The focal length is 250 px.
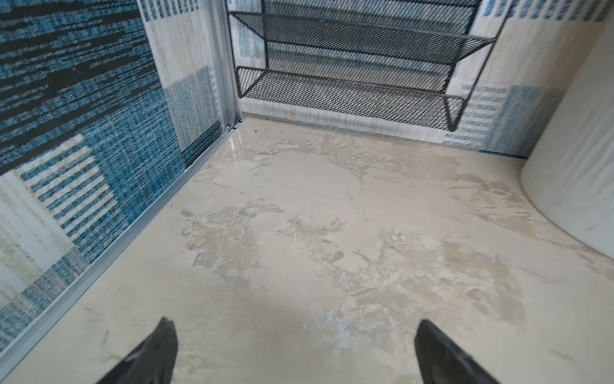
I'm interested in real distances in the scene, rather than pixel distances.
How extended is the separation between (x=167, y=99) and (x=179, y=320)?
0.313 metres

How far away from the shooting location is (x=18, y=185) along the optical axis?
23.1 centimetres

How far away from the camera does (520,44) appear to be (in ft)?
1.262

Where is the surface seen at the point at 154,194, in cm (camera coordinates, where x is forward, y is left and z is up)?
(40.0, 25.0, -0.4)

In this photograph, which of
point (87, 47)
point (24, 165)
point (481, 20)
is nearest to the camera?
point (24, 165)

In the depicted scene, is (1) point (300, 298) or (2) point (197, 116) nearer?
(1) point (300, 298)

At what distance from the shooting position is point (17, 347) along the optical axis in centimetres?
21.2

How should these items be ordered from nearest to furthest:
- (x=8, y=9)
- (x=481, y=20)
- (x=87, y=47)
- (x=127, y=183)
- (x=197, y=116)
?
(x=8, y=9)
(x=87, y=47)
(x=127, y=183)
(x=481, y=20)
(x=197, y=116)

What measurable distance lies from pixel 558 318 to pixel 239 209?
13.81 inches

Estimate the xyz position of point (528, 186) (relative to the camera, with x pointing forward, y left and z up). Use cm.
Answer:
(37.3, -31.3, 0.8)

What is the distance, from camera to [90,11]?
0.861 ft

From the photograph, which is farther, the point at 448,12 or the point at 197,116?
the point at 197,116

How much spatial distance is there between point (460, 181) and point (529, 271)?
14.6 cm

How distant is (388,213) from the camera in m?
0.340

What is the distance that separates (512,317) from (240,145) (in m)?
0.416

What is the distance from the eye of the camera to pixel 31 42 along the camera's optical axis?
0.221 metres

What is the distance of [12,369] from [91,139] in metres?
0.217

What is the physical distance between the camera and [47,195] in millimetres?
256

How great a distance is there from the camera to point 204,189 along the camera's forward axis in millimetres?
360

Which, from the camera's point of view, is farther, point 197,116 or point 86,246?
point 197,116

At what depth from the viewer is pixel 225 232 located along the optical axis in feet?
1.006

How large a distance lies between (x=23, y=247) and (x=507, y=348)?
0.470 meters

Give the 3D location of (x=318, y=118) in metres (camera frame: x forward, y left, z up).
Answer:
(0.515, -0.021, 0.140)
